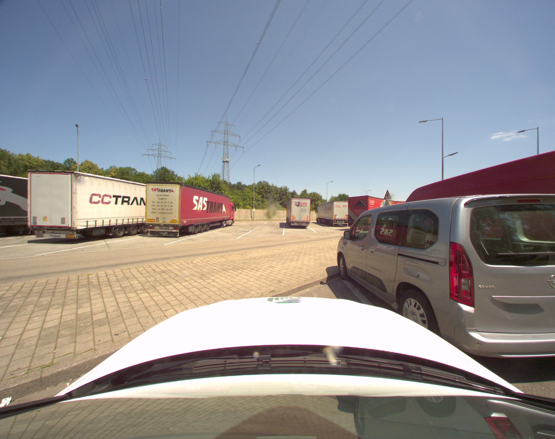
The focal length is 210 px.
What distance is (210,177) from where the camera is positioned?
4522 cm

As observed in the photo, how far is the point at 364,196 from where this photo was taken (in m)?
24.0

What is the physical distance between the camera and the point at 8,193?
13.5m

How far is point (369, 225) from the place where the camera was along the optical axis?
12.3 ft

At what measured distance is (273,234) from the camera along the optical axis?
19313mm

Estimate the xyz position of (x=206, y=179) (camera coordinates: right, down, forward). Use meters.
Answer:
(-16.21, -8.17, 44.72)

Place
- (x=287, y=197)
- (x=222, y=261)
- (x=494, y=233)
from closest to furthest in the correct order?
(x=494, y=233) < (x=222, y=261) < (x=287, y=197)

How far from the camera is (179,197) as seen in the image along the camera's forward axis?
587 inches

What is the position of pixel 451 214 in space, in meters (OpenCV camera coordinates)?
(1.75, -0.03, 2.14)

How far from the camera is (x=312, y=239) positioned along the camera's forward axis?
1408 cm

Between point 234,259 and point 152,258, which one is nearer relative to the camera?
point 234,259

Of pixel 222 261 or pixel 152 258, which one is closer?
pixel 222 261

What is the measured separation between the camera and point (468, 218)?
229 centimetres

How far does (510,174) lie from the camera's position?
3.68 m

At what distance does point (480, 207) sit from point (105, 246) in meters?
15.0

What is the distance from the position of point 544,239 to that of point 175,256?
9146mm

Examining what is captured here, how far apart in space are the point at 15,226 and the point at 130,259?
1450 cm

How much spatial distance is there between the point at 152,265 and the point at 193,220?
468 inches

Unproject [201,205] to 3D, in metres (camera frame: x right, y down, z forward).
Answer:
(-7.26, -1.13, 18.92)

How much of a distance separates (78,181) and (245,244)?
9704mm

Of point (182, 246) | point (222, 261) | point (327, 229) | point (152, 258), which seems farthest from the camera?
point (327, 229)

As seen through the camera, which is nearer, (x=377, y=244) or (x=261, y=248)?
(x=377, y=244)

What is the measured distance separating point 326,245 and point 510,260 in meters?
8.46
